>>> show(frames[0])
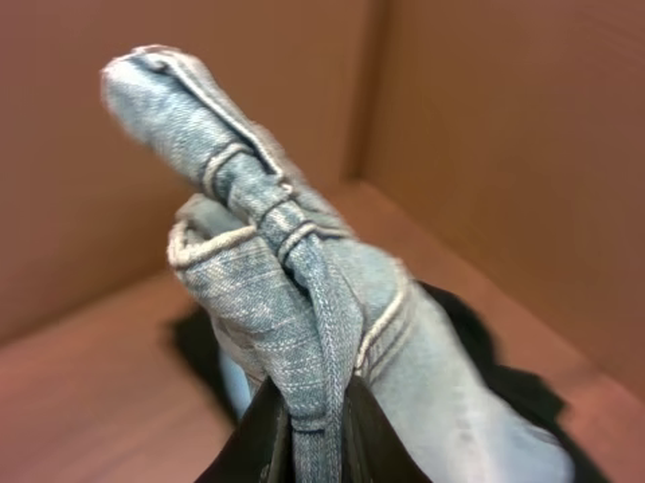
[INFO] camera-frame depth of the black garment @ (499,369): 0.45 m
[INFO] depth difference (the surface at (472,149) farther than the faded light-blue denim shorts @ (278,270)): 0.40 m
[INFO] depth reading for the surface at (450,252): 0.57 m
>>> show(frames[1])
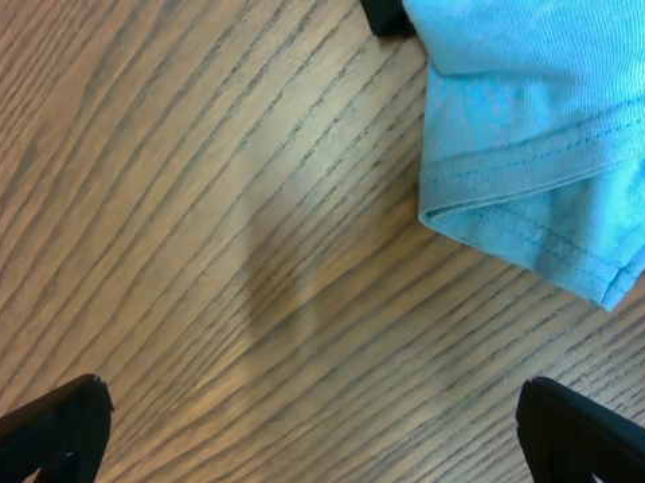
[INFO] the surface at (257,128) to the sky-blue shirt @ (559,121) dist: 0.10 m
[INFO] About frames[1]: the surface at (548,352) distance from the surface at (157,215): 0.16 m
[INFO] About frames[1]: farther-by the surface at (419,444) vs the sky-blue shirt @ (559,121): 0.04 m
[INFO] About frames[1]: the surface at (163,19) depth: 0.16 m
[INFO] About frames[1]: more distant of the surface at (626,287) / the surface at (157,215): the surface at (157,215)
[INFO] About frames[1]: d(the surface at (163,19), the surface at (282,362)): 0.14 m
